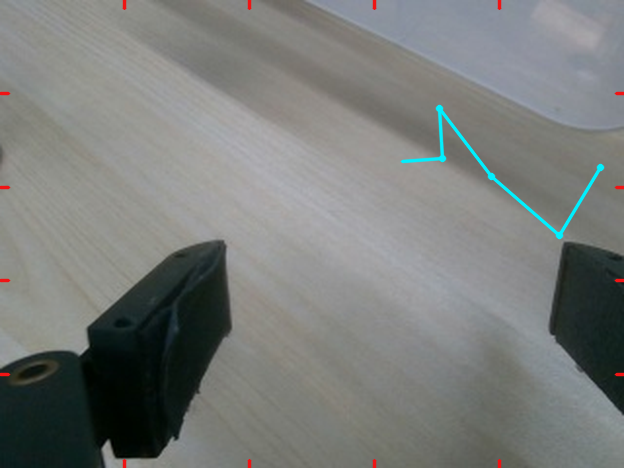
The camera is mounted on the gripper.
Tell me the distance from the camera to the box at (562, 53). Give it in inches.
~6.0 inches
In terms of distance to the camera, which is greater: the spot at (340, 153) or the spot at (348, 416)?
The spot at (340, 153)
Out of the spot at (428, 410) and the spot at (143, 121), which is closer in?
The spot at (428, 410)
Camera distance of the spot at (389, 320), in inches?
~4.8 inches
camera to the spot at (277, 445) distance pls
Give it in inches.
~4.5 inches
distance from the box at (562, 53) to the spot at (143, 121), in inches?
~6.3 inches
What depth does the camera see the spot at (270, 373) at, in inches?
~4.8 inches
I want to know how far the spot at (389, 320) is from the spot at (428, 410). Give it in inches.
~1.0 inches
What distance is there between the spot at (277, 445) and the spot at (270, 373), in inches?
~0.7 inches
